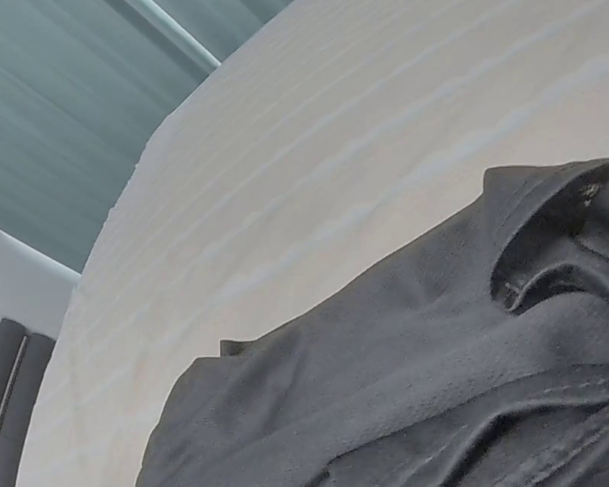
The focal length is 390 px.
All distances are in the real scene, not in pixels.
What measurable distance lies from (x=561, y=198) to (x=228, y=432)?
167 mm

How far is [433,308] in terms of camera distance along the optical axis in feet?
0.46

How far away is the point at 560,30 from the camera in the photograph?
21.5 cm

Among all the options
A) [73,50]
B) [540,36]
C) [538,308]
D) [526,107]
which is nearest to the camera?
[538,308]

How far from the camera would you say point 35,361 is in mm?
1911

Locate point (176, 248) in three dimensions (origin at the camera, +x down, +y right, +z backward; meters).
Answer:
(0.003, -0.152, -0.469)

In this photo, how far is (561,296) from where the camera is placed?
3.77 inches

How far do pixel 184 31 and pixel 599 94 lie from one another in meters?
1.64

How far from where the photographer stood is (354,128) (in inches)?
12.64

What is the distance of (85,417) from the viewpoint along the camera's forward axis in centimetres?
42.5

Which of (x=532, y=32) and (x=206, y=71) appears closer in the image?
(x=532, y=32)

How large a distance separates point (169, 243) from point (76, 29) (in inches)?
58.21

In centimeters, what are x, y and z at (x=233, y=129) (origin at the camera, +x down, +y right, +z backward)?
(-17.1, -10.8, -59.9)

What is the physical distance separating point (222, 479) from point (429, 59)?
12.97 inches

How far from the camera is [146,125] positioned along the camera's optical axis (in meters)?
1.76

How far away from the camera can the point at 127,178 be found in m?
1.97

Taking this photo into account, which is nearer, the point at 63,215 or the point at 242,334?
the point at 242,334

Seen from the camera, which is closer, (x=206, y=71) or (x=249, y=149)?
(x=249, y=149)

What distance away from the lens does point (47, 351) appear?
77.73 inches

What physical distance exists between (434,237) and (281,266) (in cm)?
13.5

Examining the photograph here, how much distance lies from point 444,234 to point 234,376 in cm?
11.7

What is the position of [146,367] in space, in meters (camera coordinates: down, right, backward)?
(0.110, -0.152, -0.353)

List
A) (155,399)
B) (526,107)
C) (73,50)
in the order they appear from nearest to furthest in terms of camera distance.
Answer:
(526,107)
(155,399)
(73,50)
